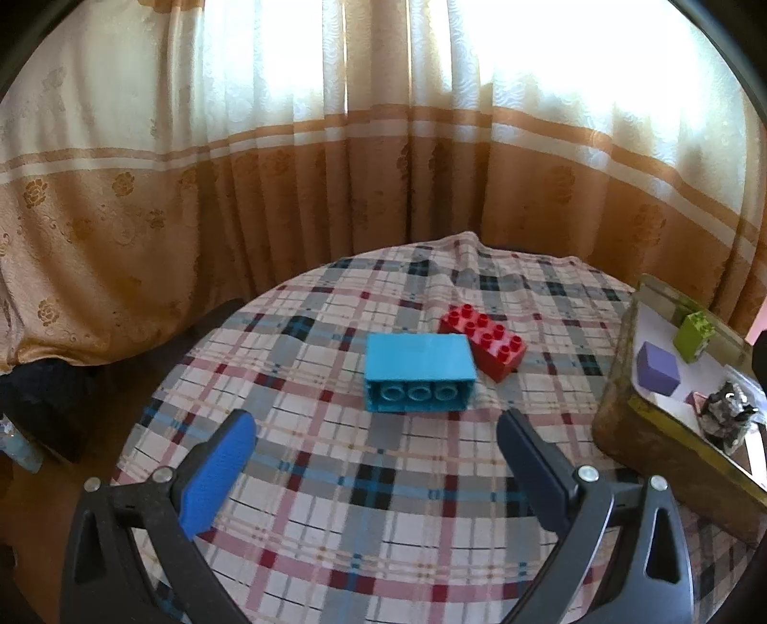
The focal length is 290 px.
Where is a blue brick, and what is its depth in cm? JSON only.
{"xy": [411, 371], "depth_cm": 16.1}
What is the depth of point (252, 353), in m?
0.206
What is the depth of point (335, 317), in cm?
23.9
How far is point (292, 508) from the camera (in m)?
0.126
